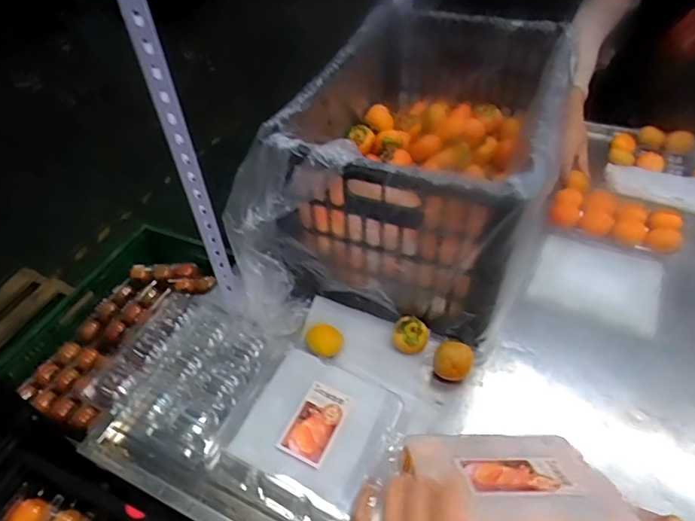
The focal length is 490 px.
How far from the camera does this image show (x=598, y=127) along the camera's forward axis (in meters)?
1.084

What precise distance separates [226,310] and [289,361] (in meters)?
0.152

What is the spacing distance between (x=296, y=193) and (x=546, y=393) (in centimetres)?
45.6

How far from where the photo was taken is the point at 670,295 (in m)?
0.781

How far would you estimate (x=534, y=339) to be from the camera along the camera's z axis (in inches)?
29.23

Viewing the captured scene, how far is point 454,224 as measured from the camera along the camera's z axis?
1.941ft

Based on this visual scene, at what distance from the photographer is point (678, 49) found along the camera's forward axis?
0.925 meters

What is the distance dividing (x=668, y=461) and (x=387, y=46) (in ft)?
2.636

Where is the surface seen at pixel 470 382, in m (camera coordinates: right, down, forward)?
(0.177, 0.175, 0.699)

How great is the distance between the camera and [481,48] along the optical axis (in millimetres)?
859

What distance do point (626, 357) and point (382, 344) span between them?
1.163ft

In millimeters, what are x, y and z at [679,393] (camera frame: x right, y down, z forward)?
(456, 183, 680)

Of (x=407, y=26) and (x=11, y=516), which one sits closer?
(x=11, y=516)

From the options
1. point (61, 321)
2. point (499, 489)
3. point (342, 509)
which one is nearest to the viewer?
point (499, 489)

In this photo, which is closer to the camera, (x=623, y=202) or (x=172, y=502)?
(x=172, y=502)

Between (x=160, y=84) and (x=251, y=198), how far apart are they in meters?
0.202

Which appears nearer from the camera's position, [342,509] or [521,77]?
[342,509]

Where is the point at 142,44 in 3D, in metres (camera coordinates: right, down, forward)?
(-0.198, -0.208, 0.469)

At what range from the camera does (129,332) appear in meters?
1.202

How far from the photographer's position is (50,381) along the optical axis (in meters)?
1.098

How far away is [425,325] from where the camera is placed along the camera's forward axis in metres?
0.725

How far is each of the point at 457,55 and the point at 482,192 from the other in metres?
0.459

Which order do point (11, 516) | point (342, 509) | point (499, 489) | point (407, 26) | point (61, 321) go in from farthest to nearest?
1. point (61, 321)
2. point (407, 26)
3. point (11, 516)
4. point (342, 509)
5. point (499, 489)
